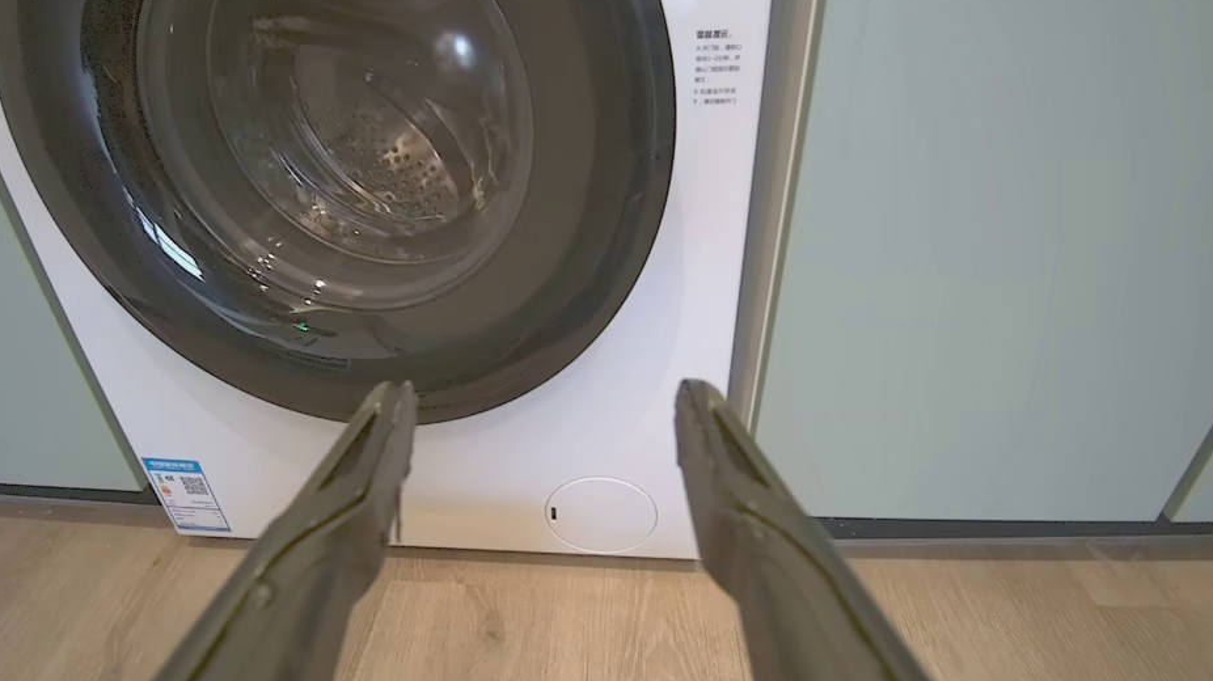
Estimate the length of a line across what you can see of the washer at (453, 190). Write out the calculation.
Real size ≈ 60.2 cm
Opposite edges: (8, 190), (748, 190)
Size in the image = 748 - 8 = 740 px
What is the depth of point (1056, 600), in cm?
63.4
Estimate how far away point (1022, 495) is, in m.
0.62
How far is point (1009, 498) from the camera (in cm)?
61.9
